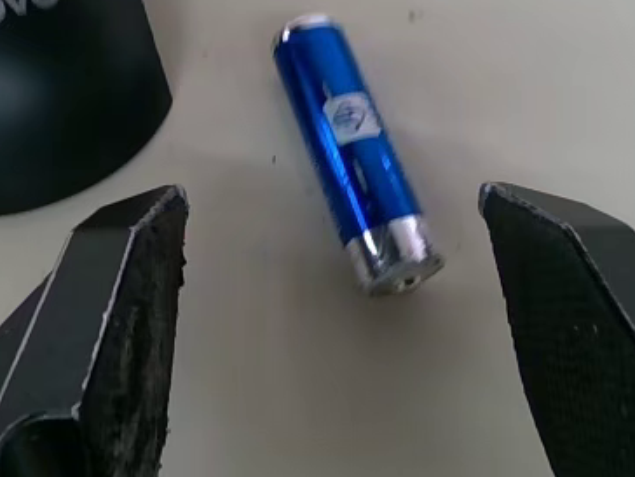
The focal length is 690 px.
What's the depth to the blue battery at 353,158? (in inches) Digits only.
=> 4.4
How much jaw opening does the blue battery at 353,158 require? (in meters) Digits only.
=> 0.013
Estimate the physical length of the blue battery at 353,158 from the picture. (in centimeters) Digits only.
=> 5.1
